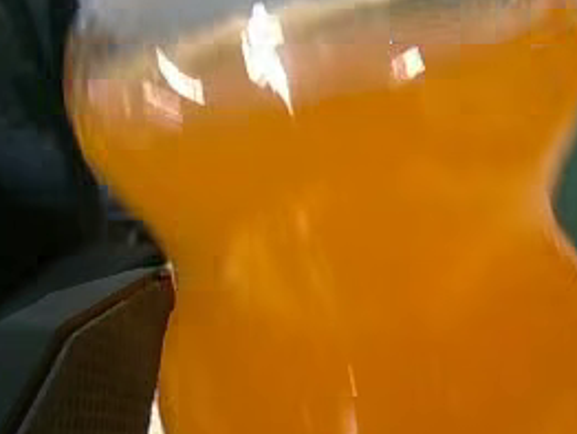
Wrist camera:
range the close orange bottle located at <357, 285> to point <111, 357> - 0.027 m
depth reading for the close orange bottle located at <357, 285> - 0.095 m
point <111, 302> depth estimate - 0.090 m
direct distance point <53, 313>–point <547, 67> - 0.058 m
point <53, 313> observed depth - 0.083 m
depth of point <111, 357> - 0.086 m
